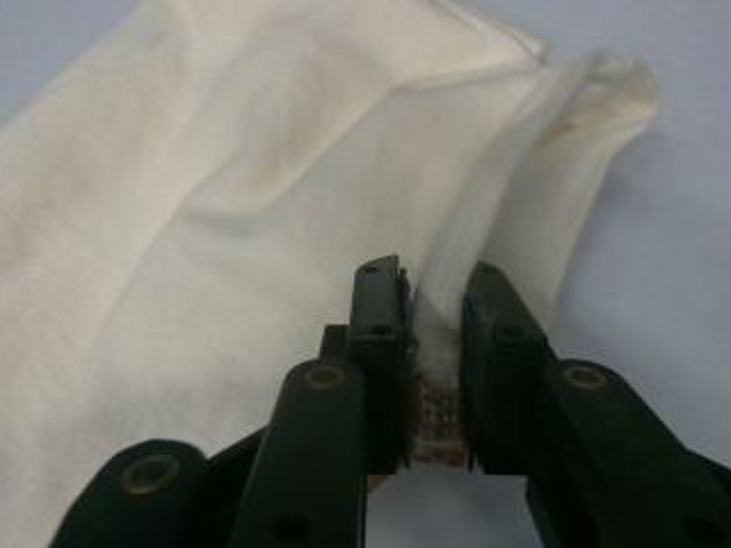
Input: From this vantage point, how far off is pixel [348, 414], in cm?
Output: Roughly 6.3 cm
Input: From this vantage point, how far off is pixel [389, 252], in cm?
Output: Roughly 12.1 cm
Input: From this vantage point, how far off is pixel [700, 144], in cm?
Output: Roughly 14.2 cm
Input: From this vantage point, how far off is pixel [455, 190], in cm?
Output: Roughly 12.5 cm
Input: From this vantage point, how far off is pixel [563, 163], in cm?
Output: Roughly 12.5 cm
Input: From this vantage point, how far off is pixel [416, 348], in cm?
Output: Roughly 9.0 cm
